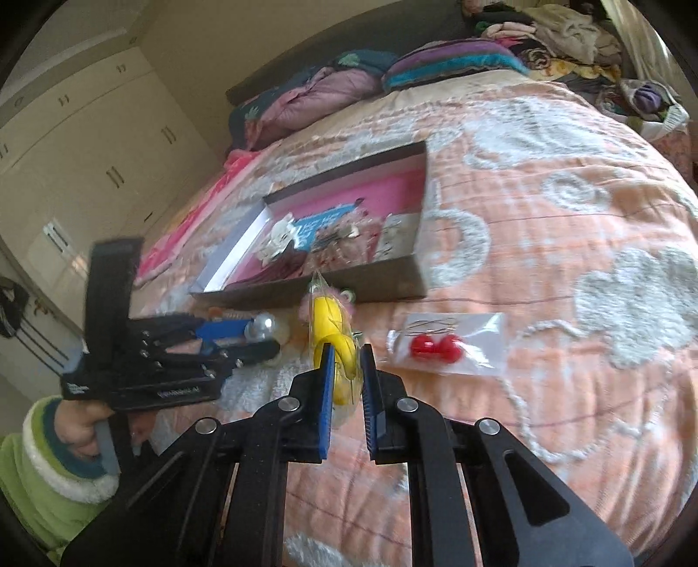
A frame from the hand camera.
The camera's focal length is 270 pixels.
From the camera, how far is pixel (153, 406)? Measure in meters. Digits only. 0.115
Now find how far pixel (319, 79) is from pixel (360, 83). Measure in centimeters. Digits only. 23.5
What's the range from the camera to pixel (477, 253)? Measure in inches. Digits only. 7.6
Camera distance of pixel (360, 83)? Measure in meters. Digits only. 1.030
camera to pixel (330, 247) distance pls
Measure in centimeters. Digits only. 23.6
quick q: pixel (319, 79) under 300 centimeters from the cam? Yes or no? Yes.
